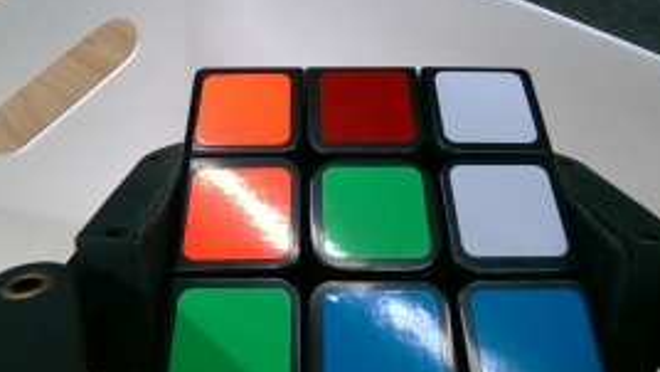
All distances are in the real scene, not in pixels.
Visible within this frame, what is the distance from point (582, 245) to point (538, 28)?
0.347ft

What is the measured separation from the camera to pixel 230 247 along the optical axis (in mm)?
80

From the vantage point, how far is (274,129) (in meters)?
0.093

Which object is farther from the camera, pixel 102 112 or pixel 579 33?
pixel 102 112

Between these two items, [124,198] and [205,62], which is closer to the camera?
[124,198]

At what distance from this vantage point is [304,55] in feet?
0.831

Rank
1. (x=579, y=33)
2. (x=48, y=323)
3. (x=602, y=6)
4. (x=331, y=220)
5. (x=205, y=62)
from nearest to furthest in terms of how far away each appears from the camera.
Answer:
(x=48, y=323), (x=331, y=220), (x=579, y=33), (x=205, y=62), (x=602, y=6)

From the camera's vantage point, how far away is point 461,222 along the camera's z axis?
0.270ft

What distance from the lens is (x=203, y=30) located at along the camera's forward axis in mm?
269

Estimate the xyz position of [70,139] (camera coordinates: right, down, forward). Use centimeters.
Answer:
(-12.2, -2.2, 24.6)

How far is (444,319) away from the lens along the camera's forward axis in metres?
0.074

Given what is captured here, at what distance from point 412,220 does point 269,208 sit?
2.2 centimetres

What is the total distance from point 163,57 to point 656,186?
0.724ft

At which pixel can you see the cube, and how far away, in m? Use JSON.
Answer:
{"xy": [370, 252], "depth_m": 0.080}

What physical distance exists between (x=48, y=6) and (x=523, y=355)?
21.5 centimetres

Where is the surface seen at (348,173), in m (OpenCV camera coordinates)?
(0.003, -0.002, 0.088)

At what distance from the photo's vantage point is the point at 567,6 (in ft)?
4.044

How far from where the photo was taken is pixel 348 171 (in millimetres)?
88
